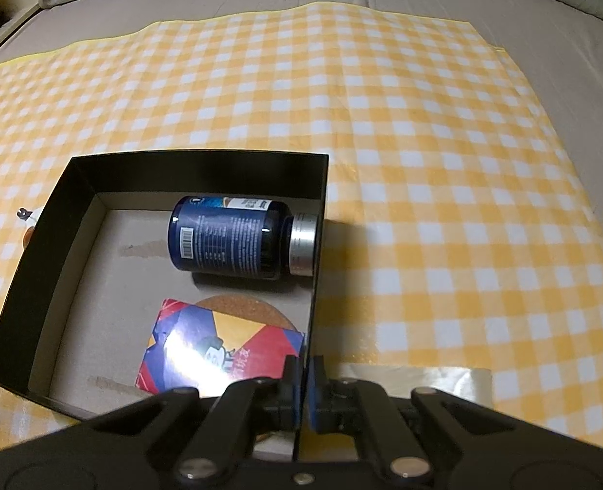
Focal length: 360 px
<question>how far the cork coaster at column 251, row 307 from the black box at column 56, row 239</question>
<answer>15.9 centimetres</answer>
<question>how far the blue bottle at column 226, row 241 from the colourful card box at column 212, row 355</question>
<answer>6.8 centimetres</answer>
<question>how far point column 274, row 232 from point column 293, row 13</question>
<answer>42.2 centimetres</answer>
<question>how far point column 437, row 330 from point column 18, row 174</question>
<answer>47.5 centimetres</answer>
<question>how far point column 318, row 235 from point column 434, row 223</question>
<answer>12.0 centimetres</answer>
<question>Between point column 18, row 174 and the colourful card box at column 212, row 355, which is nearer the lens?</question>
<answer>The colourful card box at column 212, row 355</answer>
